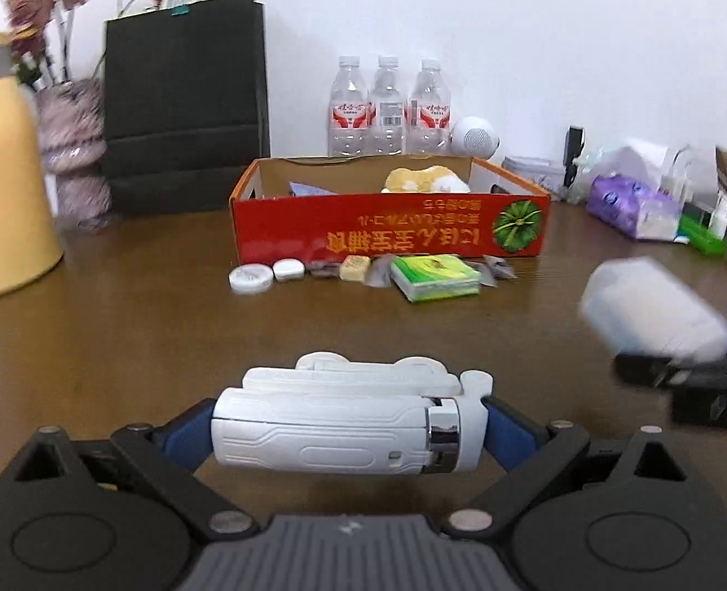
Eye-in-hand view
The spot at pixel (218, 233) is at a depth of 19.5 in.
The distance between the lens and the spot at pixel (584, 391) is 9.6 in.
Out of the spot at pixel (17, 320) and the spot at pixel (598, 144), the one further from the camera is the spot at pixel (598, 144).
